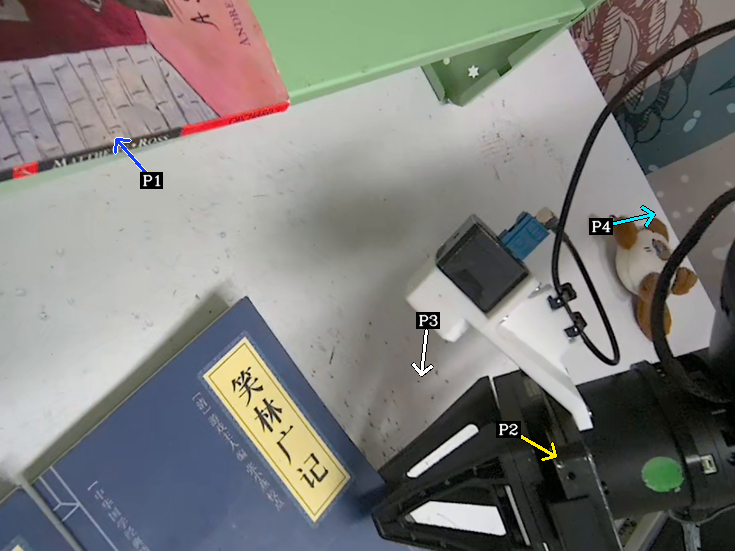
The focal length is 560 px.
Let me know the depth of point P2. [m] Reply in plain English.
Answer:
The z-distance from the camera to point P2 is 0.240 metres.
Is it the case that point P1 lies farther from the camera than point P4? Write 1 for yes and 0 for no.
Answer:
0
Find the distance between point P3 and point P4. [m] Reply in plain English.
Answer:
A string stretched from point P3 to point P4 would measure 0.410 metres.
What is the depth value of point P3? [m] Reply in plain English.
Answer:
The distance from the camera to point P3 comes out to 0.386 metres.
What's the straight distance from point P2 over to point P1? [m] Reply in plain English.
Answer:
Measured point to point, point P2 and point P1 are 0.200 metres apart.
